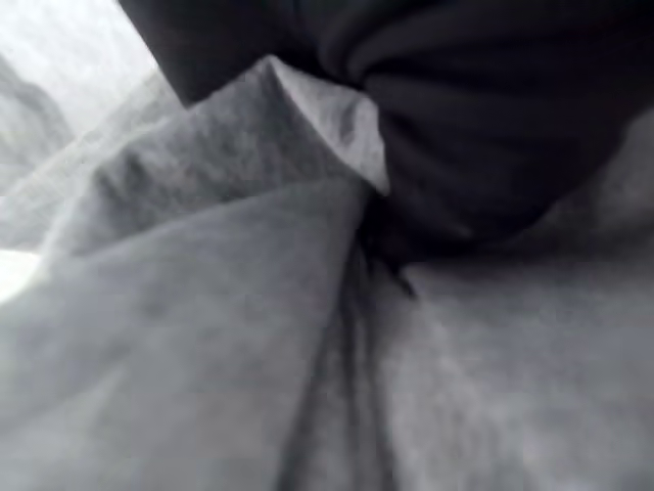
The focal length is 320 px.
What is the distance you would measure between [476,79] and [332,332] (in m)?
0.047

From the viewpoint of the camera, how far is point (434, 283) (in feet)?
0.231

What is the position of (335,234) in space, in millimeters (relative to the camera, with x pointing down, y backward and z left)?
(-7, -78, 0)

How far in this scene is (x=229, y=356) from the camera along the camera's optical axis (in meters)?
0.051

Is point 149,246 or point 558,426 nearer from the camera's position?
point 558,426

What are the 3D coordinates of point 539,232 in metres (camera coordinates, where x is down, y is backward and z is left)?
(-0.007, -0.073, -0.047)

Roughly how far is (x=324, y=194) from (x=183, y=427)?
0.192ft

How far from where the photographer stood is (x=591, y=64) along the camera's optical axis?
4.5 cm

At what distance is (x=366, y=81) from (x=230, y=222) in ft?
0.132

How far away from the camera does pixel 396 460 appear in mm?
45

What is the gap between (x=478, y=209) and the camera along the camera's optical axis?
6.9 centimetres

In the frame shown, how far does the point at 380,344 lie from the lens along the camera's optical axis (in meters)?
0.062

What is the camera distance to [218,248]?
66 mm

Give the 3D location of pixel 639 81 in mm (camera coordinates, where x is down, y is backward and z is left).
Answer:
(-27, -47, -45)

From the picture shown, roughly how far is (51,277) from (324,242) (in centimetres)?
5.2

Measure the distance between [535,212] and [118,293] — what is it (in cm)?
8.2

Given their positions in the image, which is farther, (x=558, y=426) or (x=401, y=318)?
(x=401, y=318)

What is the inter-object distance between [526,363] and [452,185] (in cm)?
3.8

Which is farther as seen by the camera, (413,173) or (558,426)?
(413,173)

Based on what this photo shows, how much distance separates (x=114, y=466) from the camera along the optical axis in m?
0.039

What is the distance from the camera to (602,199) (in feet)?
0.210
